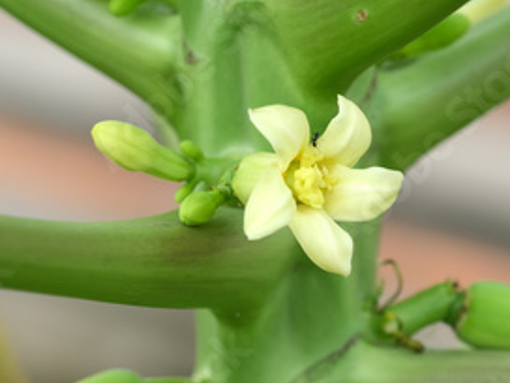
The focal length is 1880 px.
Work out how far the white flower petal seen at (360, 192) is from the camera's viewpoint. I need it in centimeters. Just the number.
56.8

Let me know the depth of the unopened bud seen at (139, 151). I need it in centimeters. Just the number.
58.7

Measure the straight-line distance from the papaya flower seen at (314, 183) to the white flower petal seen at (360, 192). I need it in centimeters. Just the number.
1.5

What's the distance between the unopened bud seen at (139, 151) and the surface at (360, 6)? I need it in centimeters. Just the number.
8.4

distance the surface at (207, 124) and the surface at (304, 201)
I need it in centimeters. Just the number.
6.7

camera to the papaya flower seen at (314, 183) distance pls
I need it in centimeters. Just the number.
57.2

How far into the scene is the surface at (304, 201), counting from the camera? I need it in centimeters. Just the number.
57.2

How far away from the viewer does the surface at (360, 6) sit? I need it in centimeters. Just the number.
56.3

